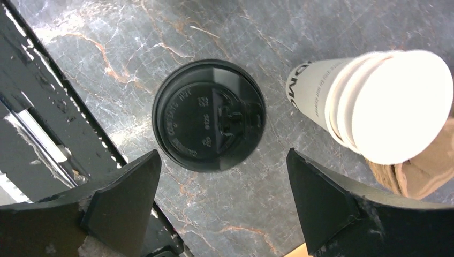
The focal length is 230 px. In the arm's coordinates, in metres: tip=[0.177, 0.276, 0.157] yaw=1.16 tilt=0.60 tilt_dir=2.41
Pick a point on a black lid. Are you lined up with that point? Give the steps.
Black lid: pixel (209, 106)
Going straight down, the gripper lands at: (214, 137)
Gap right in the picture ≈ -0.004 m
Gap up in the picture ≈ 0.024 m
Picture right, in the arm's axes = (cos(yaw), sin(yaw)) = (cos(1.16), sin(1.16)) = (0.399, 0.917)
Picture up, in the arm's axes = (-sin(yaw), cos(yaw)) = (-0.917, 0.399)
Move = gap right × picture right + gap up × picture up = -0.004 × (0.399, 0.917) + 0.024 × (-0.917, 0.399) = (-0.024, 0.006) m
New position = tip + move = (0.177, 0.276) + (-0.024, 0.006) = (0.153, 0.282) m
Distance to move = √((-0.024)² + 0.006²) = 0.025 m
Lined up (within 0.02 m)? 0.025 ≥ 0.02, so no
